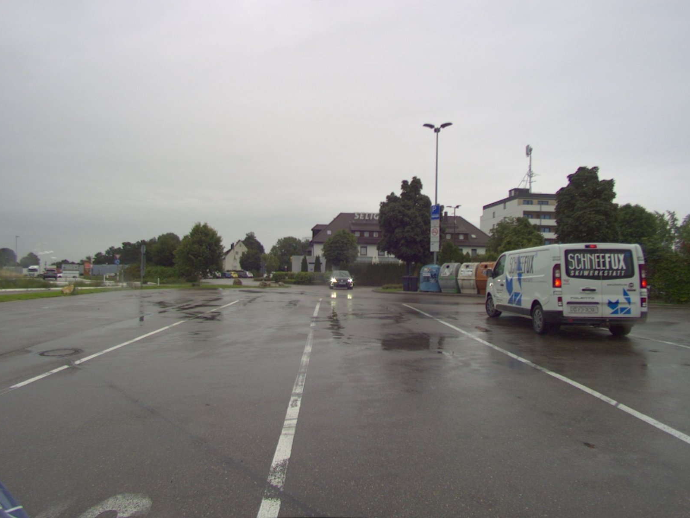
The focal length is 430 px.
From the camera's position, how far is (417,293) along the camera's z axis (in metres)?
25.2

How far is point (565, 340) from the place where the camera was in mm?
8710

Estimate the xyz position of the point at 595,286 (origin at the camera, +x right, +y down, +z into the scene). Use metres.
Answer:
(4.85, 0.52, 8.66)

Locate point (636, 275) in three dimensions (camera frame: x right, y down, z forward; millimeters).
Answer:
(5561, 298, 8578)

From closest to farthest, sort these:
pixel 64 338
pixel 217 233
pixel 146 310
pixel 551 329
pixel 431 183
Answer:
pixel 64 338 < pixel 551 329 < pixel 146 310 < pixel 431 183 < pixel 217 233

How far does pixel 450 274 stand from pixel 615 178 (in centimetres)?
1002

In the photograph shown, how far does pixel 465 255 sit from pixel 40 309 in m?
21.6

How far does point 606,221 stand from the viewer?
22.9 m

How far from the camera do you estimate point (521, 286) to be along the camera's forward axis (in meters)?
11.0

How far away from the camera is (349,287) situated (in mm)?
32872

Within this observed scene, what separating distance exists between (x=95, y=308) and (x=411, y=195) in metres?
21.9

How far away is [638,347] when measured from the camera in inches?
321

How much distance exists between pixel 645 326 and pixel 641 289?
702mm

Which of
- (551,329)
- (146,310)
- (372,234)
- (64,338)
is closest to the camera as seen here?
(64,338)

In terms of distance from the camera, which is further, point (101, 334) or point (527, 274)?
point (527, 274)

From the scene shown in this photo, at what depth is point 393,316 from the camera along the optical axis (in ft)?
44.0

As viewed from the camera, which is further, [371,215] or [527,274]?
[371,215]

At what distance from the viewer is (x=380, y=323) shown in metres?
11.5

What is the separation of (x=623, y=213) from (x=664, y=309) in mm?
17740

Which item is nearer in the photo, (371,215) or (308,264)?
(308,264)

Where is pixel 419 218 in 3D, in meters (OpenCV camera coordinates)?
(4.89, -2.60, 28.94)

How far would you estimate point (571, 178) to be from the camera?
25082mm

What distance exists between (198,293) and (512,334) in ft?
63.1
